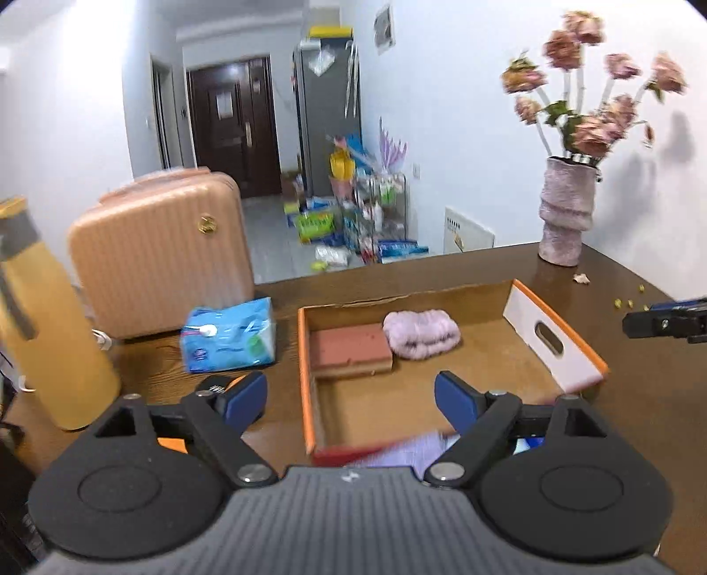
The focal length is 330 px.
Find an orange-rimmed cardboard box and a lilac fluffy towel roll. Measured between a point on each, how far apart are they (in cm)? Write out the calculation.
Orange-rimmed cardboard box: at (557, 343), depth ≈ 36.8 cm
Lilac fluffy towel roll: at (420, 332), depth ≈ 42.3 cm
Offset in the image plane ≈ 17.9 cm
Depth offset = 42.3 − 36.8 = 5.5 cm
Straight-line distance = √(offset in the image plane² + depth offset²) = √(17.9² + 5.5²) = 18.7 cm
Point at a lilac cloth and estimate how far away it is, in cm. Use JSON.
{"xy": [398, 449], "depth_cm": 24.1}
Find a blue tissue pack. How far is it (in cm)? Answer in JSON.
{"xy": [227, 335], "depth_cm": 42.0}
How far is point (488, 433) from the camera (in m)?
0.074
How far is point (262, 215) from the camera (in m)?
3.788
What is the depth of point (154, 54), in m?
2.233
